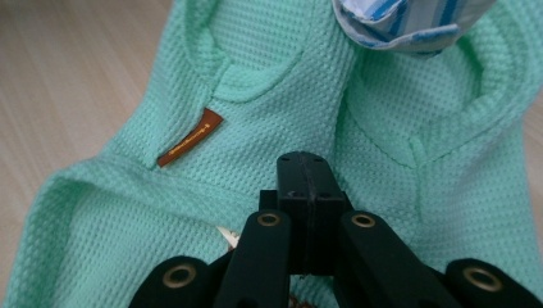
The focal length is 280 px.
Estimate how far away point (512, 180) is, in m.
0.110
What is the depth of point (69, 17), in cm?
17.7
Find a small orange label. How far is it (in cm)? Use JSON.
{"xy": [191, 137], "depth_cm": 12.8}
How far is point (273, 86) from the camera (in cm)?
12.7
